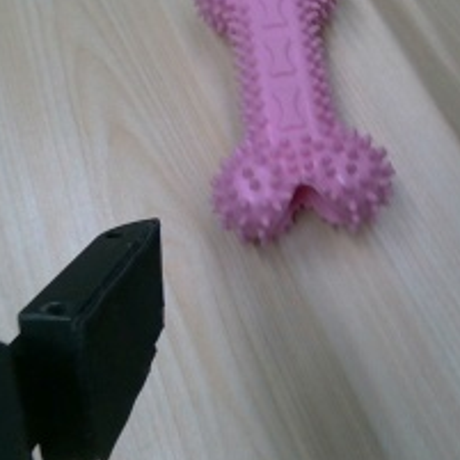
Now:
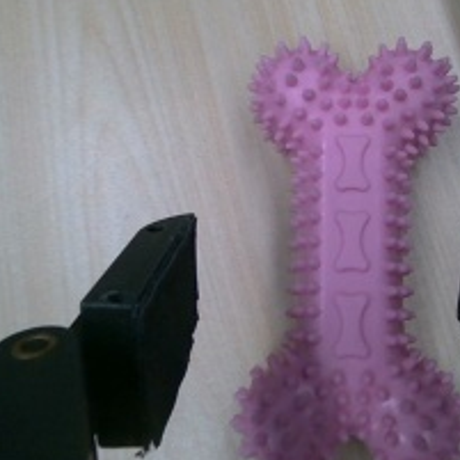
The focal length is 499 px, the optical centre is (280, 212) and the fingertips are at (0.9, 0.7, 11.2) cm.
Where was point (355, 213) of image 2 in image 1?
[279, 38]
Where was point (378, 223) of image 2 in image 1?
[298, 45]
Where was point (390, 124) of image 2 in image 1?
out of view
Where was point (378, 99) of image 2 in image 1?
out of view
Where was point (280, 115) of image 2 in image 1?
out of view
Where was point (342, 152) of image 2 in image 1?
[263, 4]
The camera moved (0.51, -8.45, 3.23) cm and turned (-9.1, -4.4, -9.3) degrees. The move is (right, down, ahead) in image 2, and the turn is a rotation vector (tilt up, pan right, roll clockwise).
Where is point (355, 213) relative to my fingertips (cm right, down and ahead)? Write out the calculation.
Same point in image 1: (279, 38)
Lens distortion: small
Corrected for the turn = (279, 38) rotated by (9.1, 4.4, 9.3) degrees = (356, -52)
Shift in y = -52 - 213 = -265 px
Pixels from centre = -52 - 212 = -264 px
Depth = (focal length · move down - pixels from centre · move ahead) / shift = (499 · (-8.45) - (-264) · 3.23) / (-265) = (-4216.55 - (-852.72)) / (-265) = -3363.83 / (-265) = 12.7 cm
Right of the camera = (x - centre x) · depth / focal length = (355 - 280) · 12.7 / 499 = 1.9 cm
Down from the camera = (y - centre y) · depth / focal length = (213 - 212) · 12.7 / 499 = 0.0 cm
From the fingertips = (right, down, depth) - fingertips = (1.9, 0.0, 12.7) - (0.9, 0.7, 11.2) = (1.0, -0.7, 1.5) cm
Between the fingers? no
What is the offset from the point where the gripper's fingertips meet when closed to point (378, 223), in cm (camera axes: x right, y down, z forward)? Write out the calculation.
Same point in image 1: (298, 45)
Lens distortion: small
Corrected for the turn = (298, 45) rotated by (9.1, 4.4, 9.3) degrees = (375, -41)
Shift in y = -41 - 223 = -264 px
Pixels from centre = -41 - 212 = -253 px
Depth = (focal length · move down - pixels from centre · move ahead) / shift = (499 · (-8.45) - (-253) · 3.23) / (-264) = (-4216.55 - (-817.19)) / (-264) = -3399.36 / (-264) = 12.9 cm
Right of the camera = (x - centre x) · depth / focal length = (378 - 280) · 12.9 / 499 = 2.5 cm
Down from the camera = (y - centre y) · depth / focal length = (223 - 212) · 12.9 / 499 = 0.3 cm
From the fingertips = (right, down, depth) - fingertips = (2.5, 0.3, 12.9) - (0.9, 0.7, 11.2) = (1.6, -0.4, 1.7) cm
Between the fingers? no
